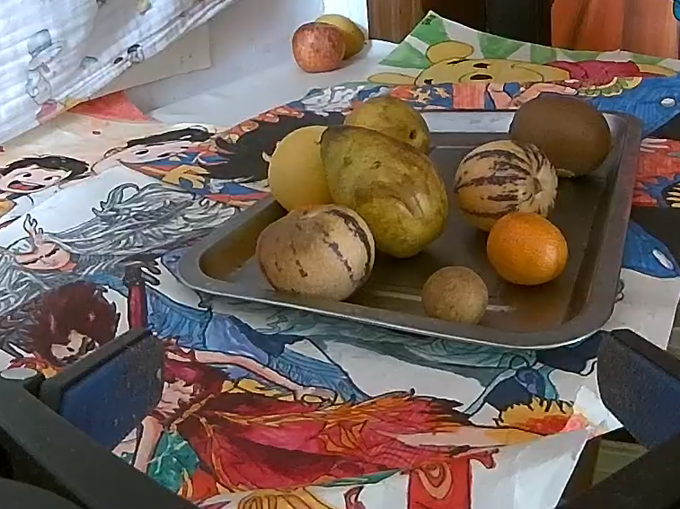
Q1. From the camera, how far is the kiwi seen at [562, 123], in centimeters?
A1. Maybe 39.6 cm.

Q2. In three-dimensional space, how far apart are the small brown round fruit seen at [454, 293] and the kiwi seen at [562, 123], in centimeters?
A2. That's roughly 17.2 cm.

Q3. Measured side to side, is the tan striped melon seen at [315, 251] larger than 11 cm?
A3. No

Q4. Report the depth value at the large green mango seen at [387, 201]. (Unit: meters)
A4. It's roughly 0.314 m from the lens.

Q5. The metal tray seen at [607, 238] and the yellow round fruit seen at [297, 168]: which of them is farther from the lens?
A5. The yellow round fruit, it's more distant.

